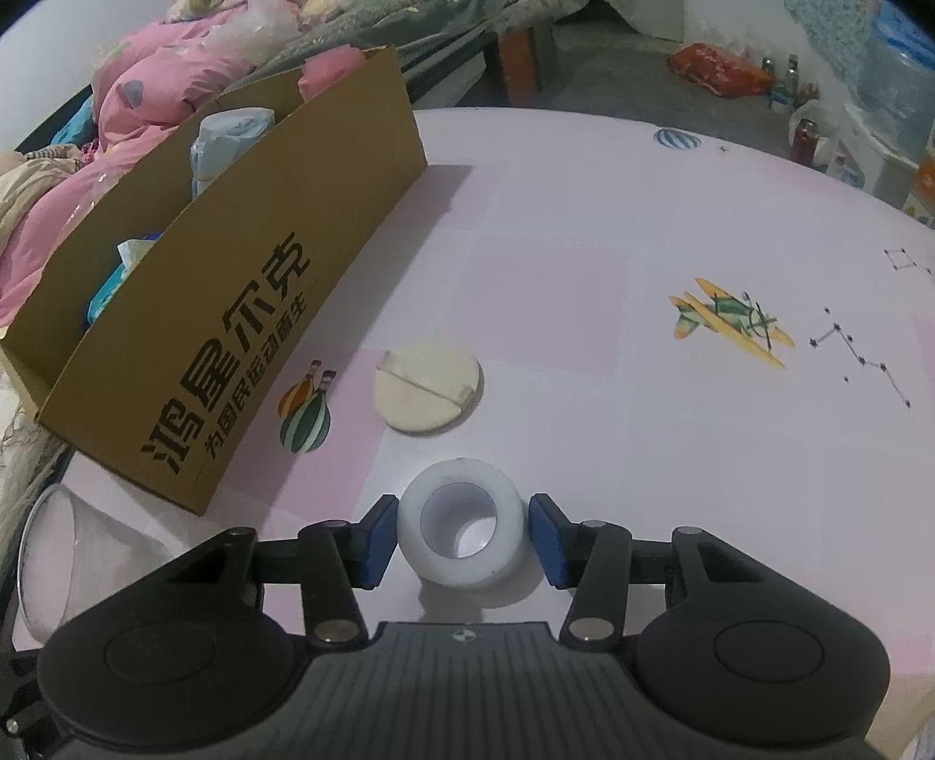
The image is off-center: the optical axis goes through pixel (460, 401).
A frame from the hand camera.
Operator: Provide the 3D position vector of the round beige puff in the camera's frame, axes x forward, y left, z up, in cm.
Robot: (20.3, 1.8, 0.8)
